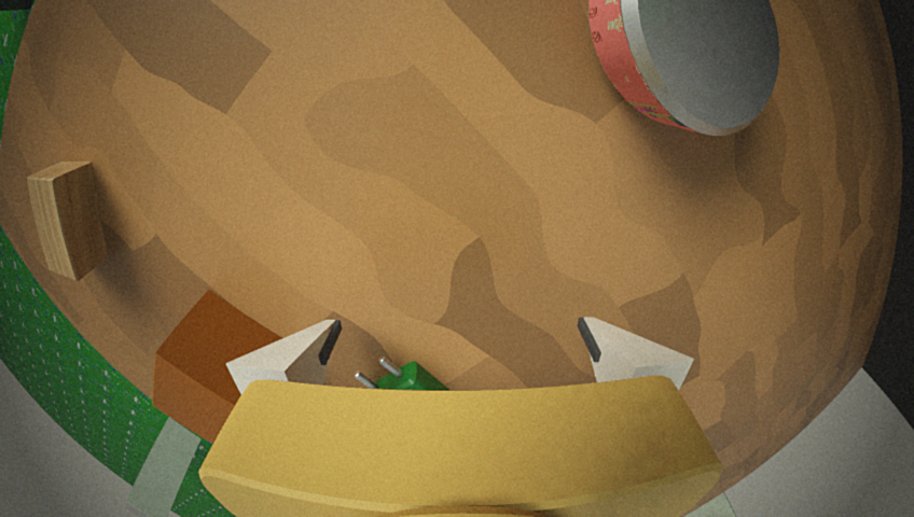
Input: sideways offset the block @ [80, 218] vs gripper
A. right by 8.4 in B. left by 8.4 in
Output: B
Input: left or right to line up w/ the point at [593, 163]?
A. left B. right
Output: B
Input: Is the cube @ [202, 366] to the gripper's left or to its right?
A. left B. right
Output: A
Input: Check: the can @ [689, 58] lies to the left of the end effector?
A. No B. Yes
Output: A
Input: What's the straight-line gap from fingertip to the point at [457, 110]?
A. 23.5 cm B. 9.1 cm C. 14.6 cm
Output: B
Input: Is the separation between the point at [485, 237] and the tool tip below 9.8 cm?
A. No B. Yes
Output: B
